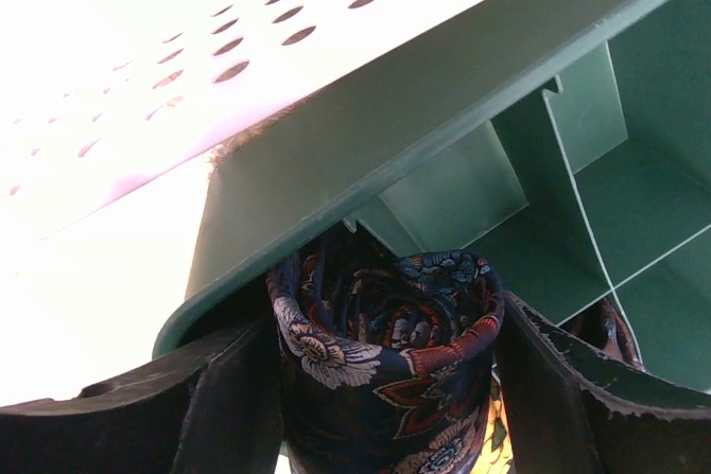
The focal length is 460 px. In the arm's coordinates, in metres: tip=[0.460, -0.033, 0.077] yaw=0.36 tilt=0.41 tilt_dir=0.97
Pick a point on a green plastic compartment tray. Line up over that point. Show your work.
Green plastic compartment tray: pixel (606, 134)
Spot straight below the gripper: (397, 297)
Offset right in the image ≈ 0.121 m
Offset up in the image ≈ 0.017 m
Image right, in the arm's axes = (cos(yaw), sin(yaw)) = (cos(0.36), sin(0.36)) = (0.936, 0.352)
Image up, in the arm's axes = (-sin(yaw), cos(yaw)) = (-0.352, 0.936)
Move = offset right * image right + offset up * image up = 0.121 * (0.936, 0.352) + 0.017 * (-0.352, 0.936) = (0.107, 0.059) m
Goal = tip + move = (0.460, -0.033) + (0.107, 0.059) = (0.567, 0.026) m
Length of the move = sqrt(0.107^2 + 0.059^2) = 0.122 m
Already lined up (within 0.02 m)? 0.122 >= 0.02, so no
